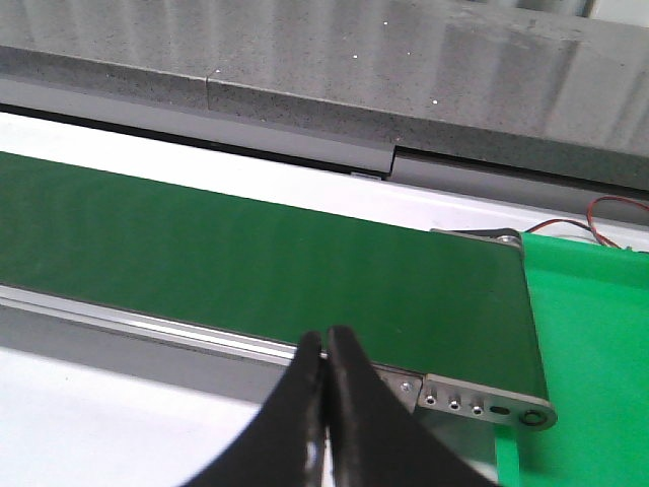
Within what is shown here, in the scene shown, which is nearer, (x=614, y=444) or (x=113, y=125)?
(x=614, y=444)

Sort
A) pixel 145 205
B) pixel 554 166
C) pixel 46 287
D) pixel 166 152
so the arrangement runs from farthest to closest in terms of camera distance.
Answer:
pixel 166 152, pixel 554 166, pixel 145 205, pixel 46 287

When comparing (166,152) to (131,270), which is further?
(166,152)

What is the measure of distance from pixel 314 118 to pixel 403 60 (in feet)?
0.660

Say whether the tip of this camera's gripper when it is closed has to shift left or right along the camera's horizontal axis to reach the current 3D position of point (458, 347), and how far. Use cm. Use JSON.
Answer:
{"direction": "right", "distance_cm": 8.7}

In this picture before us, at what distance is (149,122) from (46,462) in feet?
1.373

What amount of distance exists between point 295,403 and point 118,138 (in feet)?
2.058

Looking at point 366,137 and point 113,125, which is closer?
point 366,137

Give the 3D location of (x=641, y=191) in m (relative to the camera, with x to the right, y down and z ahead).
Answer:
(0.365, -0.046, 0.575)

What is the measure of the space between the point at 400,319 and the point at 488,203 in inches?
12.14

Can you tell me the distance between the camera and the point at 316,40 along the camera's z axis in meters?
0.720

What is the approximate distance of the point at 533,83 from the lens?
0.665 m

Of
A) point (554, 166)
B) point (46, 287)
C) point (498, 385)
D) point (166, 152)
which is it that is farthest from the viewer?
point (166, 152)

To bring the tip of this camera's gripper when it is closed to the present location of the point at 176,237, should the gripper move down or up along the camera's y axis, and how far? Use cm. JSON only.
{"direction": "up", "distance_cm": 2.7}

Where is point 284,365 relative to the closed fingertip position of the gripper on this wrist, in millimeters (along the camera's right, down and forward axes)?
(-27, 55, 209)

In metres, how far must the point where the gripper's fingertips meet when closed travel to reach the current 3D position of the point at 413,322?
0.237

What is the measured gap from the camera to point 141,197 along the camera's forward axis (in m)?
0.425

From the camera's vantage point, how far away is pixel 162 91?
58.5 cm

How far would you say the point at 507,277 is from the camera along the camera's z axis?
388mm

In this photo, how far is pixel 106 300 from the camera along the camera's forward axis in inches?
13.16

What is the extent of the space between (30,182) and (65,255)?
0.108 meters

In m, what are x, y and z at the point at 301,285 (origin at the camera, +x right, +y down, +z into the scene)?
(-0.014, 0.039, 0.362)

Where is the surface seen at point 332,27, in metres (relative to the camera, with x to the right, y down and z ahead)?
(0.017, -0.313, 0.772)

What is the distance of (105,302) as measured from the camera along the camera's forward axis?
0.334m

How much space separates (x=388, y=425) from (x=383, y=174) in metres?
0.563

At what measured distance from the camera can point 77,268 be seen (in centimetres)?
35.4

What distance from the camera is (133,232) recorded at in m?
0.390
